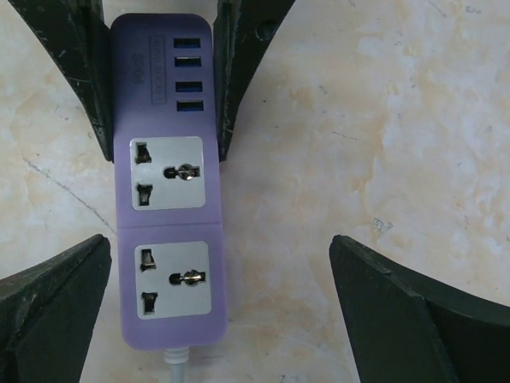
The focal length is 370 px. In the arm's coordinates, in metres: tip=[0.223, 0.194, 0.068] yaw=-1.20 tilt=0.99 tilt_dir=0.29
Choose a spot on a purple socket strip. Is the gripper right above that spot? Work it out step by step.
Purple socket strip: pixel (163, 42)
Where the gripper would land: (217, 242)
Gap right in the image ≈ -0.027 m
Gap up in the image ≈ 0.094 m
Image right, in the arm's axes = (cos(yaw), sin(yaw)) = (cos(-1.20), sin(-1.20)) = (0.362, -0.932)
Image up, in the arm's axes = (-sin(yaw), cos(yaw)) = (0.932, 0.362)
Move = gap right * image right + gap up * image up = -0.027 * (0.362, -0.932) + 0.094 * (0.932, 0.362) = (0.078, 0.059) m
Goal = tip + move = (0.223, 0.194) + (0.078, 0.059) = (0.301, 0.253) m
Length of the move = sqrt(0.078^2 + 0.059^2) = 0.098 m
Lined up (within 0.02 m)? 0.098 >= 0.02, so no
